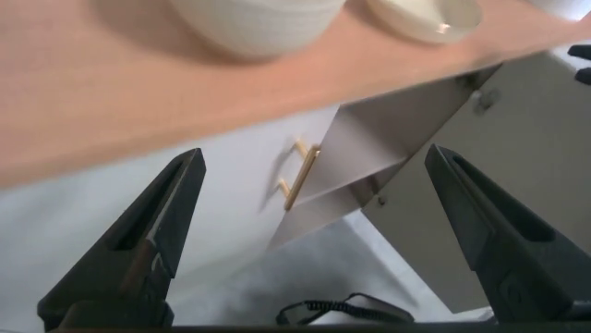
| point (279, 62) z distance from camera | 22 centimeters |
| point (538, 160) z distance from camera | 52 centimeters |
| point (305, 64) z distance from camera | 23 centimeters |
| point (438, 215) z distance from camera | 74 centimeters |
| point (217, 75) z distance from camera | 19 centimeters |
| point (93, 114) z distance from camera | 15 centimeters |
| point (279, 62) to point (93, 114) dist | 12 centimeters |
